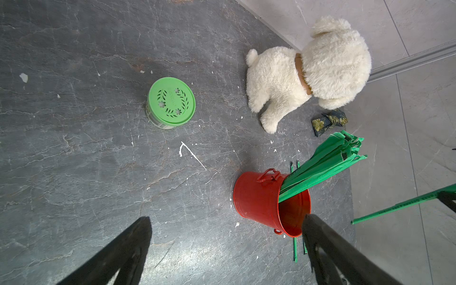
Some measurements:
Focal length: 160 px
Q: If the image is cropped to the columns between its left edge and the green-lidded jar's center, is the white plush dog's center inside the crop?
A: no
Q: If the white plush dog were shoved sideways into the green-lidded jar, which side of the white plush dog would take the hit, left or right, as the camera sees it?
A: left
